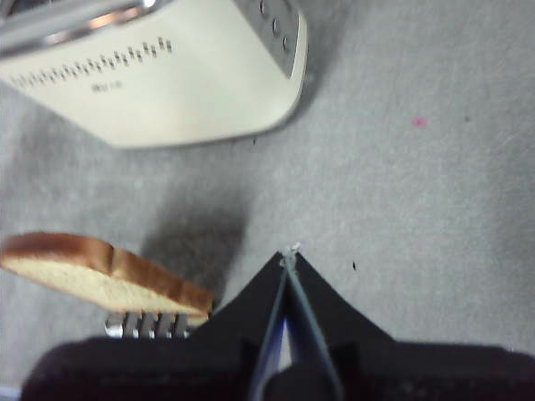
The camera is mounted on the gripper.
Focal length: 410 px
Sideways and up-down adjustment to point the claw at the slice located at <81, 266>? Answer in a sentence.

To point right at the slice located at <81, 266>, I need to shift 13.1 cm to the left and 7.0 cm down.

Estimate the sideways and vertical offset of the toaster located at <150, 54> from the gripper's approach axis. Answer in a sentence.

The gripper should go 10.0 cm to the left and 5.1 cm up.

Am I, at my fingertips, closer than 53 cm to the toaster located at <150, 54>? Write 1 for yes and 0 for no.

1

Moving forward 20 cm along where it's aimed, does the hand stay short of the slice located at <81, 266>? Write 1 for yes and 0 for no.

0

